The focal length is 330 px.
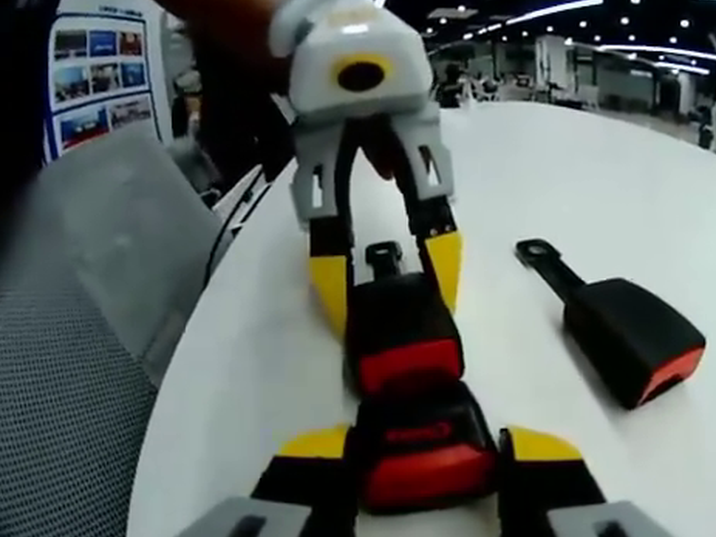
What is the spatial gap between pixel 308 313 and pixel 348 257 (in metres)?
0.053

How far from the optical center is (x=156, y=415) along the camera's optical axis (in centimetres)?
15.8

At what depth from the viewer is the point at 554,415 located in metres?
0.111

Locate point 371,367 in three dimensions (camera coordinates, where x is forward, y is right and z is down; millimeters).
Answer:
(126, 5, 39)

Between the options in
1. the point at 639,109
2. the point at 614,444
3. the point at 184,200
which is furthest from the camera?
the point at 639,109

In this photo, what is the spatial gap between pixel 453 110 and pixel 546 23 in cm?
535.6

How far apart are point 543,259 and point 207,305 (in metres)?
0.259

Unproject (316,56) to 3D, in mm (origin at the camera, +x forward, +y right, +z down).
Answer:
(128, -24, -97)

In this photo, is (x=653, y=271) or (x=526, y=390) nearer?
(x=526, y=390)

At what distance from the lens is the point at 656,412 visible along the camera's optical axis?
0.090 m

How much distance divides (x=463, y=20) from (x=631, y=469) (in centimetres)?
683.8

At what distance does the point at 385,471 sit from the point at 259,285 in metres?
0.194

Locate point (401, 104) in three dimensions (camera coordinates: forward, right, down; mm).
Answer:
(163, 20, -91)

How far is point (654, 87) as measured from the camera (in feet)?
9.743

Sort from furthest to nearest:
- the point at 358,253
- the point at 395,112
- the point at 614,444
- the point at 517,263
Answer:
1. the point at 358,253
2. the point at 517,263
3. the point at 395,112
4. the point at 614,444

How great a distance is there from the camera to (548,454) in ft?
0.235

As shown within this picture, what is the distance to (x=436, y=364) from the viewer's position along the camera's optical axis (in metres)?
0.125

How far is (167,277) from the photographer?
26.2 centimetres

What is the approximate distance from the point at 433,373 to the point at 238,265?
228 millimetres

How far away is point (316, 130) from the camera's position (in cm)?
18.3

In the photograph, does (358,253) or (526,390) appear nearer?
(526,390)

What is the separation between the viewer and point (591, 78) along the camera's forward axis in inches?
146.05

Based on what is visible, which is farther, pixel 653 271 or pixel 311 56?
pixel 653 271
